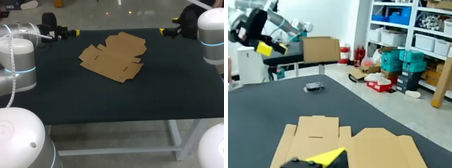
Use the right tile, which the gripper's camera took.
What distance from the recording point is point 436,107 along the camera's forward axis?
6.949 feet

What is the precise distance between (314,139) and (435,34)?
2.671 meters

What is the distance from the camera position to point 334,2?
134.52 inches

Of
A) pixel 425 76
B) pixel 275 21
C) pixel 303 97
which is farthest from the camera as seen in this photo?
pixel 425 76

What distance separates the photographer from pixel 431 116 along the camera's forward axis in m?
1.924

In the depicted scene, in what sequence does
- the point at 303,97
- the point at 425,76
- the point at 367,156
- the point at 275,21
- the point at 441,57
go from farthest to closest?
the point at 425,76
the point at 441,57
the point at 275,21
the point at 303,97
the point at 367,156

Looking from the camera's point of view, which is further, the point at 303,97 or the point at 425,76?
the point at 425,76

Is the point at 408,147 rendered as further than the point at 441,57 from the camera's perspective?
No

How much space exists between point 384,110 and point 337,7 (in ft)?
8.207

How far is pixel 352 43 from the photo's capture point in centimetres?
376.0

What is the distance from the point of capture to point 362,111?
0.653 meters

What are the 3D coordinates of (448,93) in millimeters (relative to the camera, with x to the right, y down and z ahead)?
(1603, 152, 2200)

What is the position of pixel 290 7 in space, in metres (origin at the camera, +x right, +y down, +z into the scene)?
(-1.073, -1.409, 3.044)

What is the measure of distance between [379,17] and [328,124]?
3246 millimetres

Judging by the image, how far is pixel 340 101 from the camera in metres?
0.720

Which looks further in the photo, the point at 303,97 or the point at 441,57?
the point at 441,57

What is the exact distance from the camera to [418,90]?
2672mm

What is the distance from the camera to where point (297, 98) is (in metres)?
0.739

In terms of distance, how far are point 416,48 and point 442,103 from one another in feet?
3.391

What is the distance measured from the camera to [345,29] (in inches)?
150.27

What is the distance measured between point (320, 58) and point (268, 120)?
99.8 cm

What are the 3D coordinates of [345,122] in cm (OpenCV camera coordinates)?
(1.6, 13.0, 58.1)

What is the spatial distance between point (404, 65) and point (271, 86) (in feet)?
7.335
